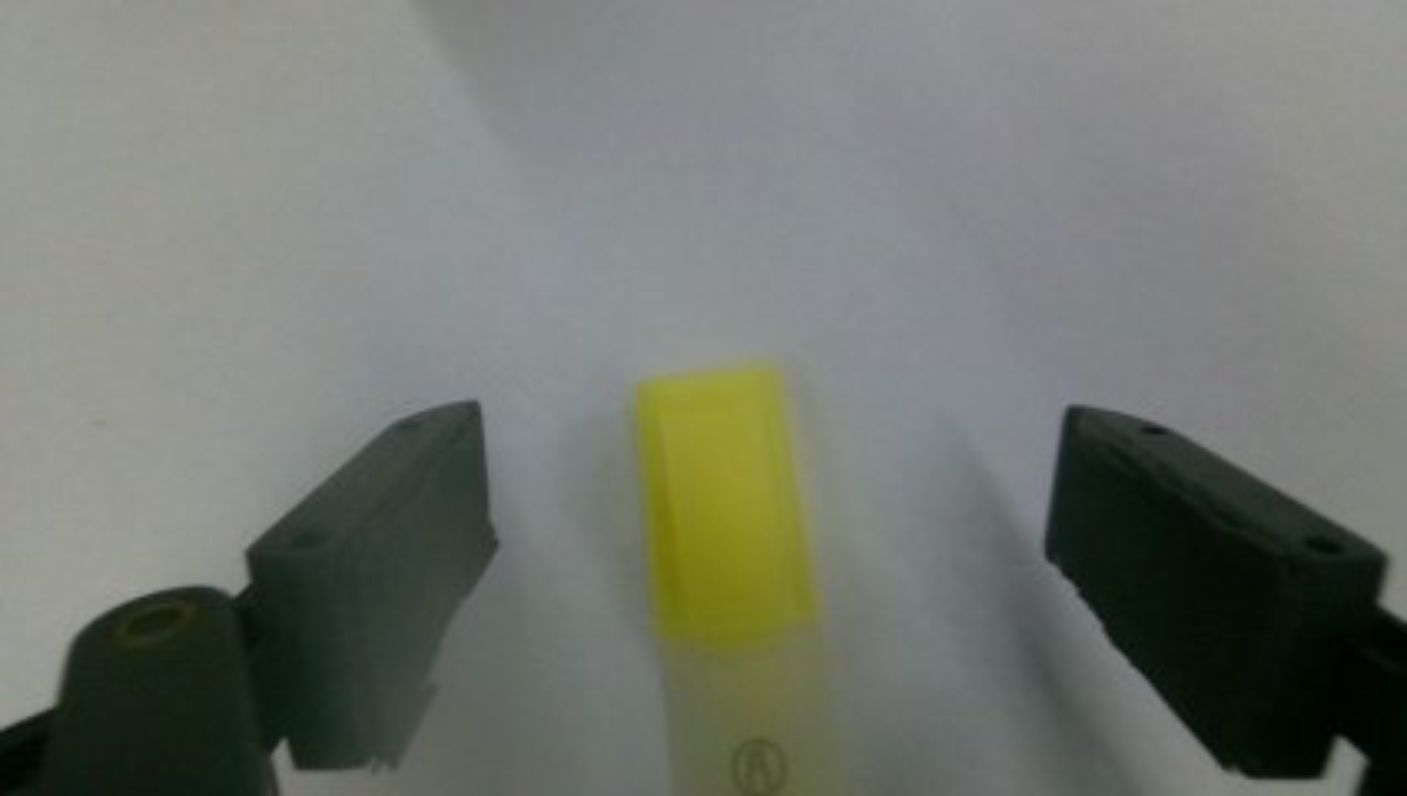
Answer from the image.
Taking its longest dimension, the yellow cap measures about 0.041m.
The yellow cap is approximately 0.024m in width.
